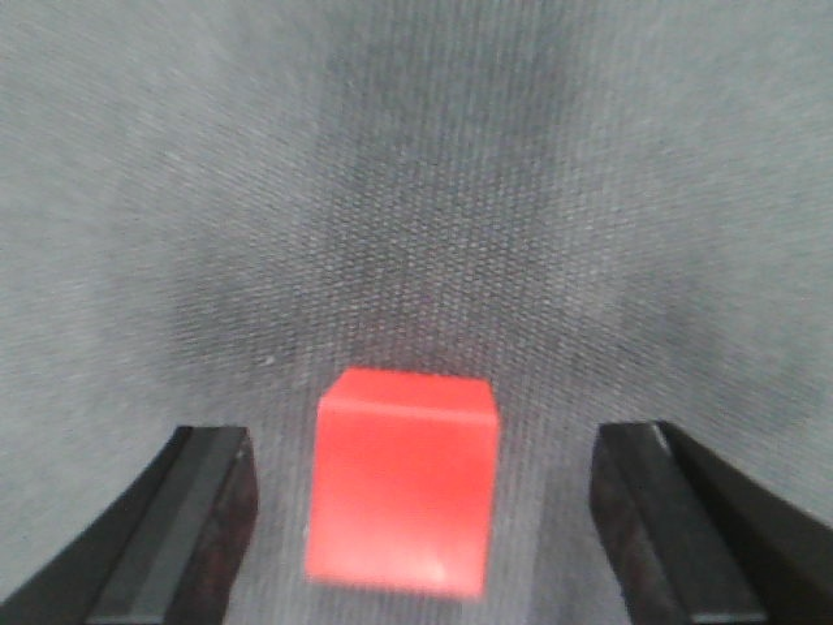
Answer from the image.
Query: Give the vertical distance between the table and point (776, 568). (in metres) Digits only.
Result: 0.079
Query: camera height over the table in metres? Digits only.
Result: 0.149
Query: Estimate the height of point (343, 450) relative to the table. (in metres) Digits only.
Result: 0.036
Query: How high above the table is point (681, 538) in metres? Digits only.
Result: 0.068
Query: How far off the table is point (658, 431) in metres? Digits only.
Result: 0.042
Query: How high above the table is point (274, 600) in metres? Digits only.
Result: 0.000
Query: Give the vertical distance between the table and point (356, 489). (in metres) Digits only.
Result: 0.036
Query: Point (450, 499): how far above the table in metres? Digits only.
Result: 0.036
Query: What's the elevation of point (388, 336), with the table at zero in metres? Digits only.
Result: 0.000
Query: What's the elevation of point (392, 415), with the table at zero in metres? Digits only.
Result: 0.035
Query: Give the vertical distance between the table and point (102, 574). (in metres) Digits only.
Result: 0.075
